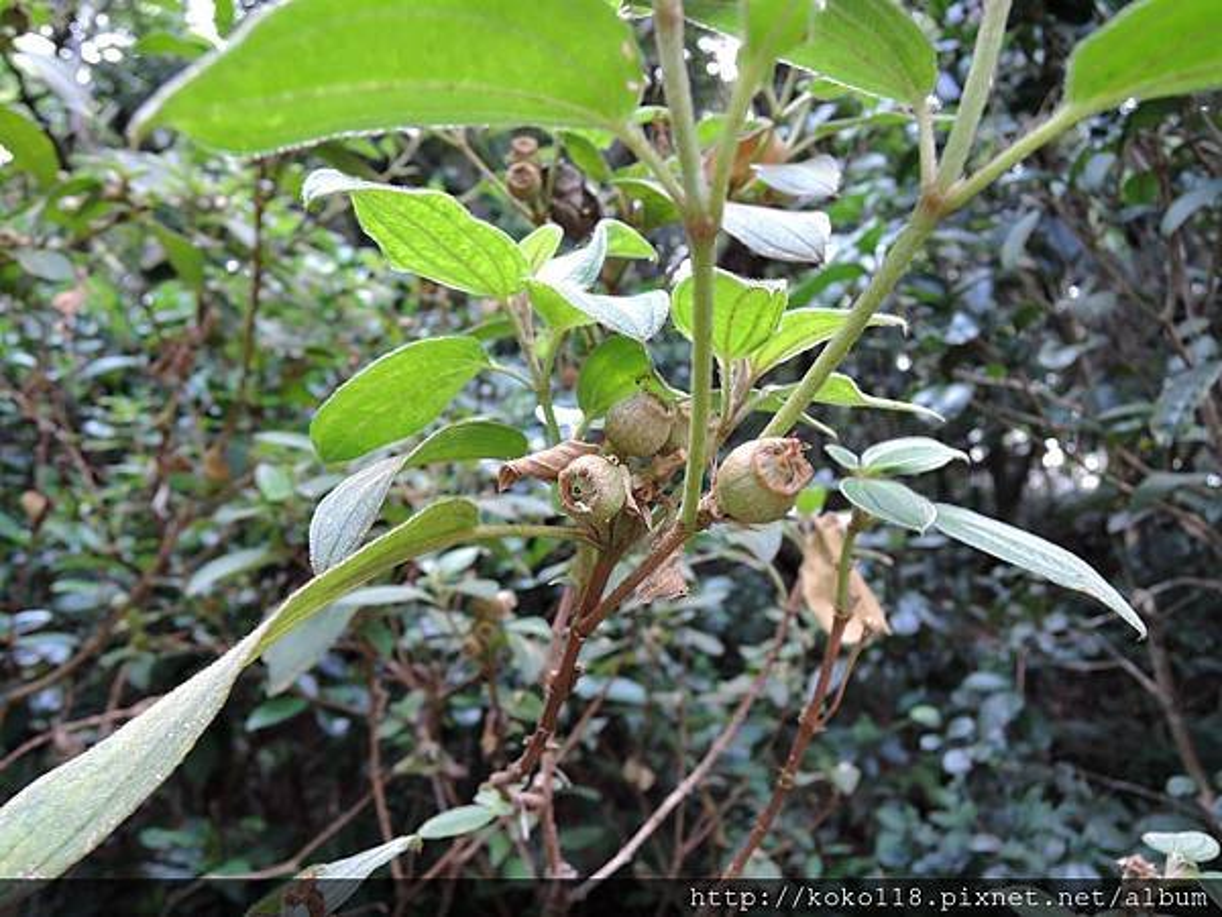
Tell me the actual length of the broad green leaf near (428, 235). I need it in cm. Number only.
3.5
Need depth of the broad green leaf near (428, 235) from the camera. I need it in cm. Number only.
19.6
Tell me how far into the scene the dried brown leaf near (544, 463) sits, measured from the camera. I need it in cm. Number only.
19.5
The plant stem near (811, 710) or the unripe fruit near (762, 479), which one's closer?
unripe fruit
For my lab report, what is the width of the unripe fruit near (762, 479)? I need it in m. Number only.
0.011
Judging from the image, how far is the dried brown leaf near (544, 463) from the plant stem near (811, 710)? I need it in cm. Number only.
8.5
